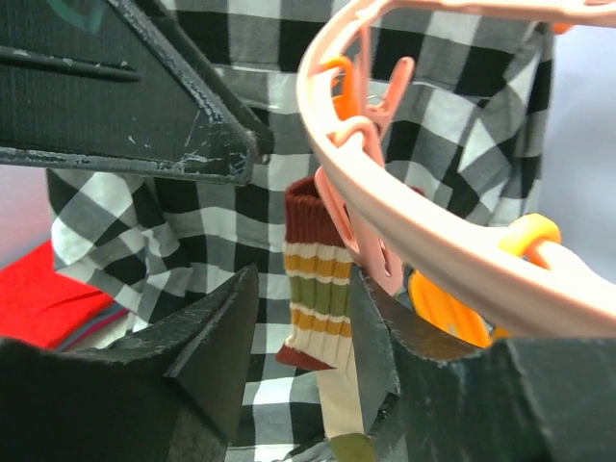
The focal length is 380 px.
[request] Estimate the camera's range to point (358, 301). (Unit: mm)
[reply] 117 millimeters or so.
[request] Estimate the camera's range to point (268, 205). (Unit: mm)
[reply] 389 millimeters or so.
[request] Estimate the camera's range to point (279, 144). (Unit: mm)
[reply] 348 millimeters or so.
